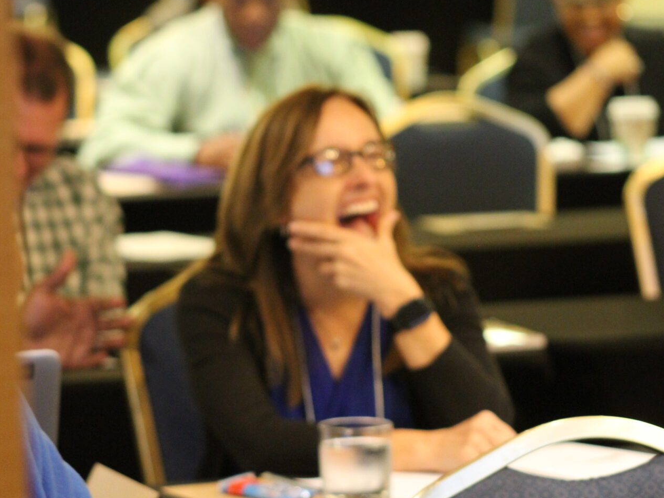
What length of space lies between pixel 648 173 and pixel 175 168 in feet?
6.72

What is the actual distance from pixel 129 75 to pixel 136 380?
14.3 feet

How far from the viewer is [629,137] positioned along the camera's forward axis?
8.14 m

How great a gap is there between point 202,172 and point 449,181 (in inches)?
29.0

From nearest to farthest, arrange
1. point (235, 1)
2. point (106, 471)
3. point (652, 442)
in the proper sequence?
point (652, 442) → point (106, 471) → point (235, 1)

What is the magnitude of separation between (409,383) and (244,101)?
15.1ft

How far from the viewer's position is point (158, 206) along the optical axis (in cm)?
705

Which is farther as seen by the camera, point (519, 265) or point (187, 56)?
point (187, 56)

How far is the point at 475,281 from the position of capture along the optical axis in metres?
6.18

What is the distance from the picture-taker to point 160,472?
12.3ft

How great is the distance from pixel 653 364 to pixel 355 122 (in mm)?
1071

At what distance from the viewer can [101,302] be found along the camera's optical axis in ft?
13.8

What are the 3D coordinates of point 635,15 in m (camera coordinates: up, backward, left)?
(1.69, -17.80, -2.19)

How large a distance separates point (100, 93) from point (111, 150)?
3011 mm

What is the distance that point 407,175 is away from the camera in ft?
23.0

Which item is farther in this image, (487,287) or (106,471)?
(487,287)

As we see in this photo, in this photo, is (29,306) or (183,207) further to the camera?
(183,207)

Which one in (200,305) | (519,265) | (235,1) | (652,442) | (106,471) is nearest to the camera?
(652,442)

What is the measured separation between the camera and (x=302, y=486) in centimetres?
299

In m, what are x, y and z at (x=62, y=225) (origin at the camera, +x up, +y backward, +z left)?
(0.05, -4.87, 0.53)

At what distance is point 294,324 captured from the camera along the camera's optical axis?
147 inches

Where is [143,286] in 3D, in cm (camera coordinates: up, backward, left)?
(-9, -563, 43)

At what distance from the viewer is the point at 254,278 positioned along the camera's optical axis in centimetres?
375
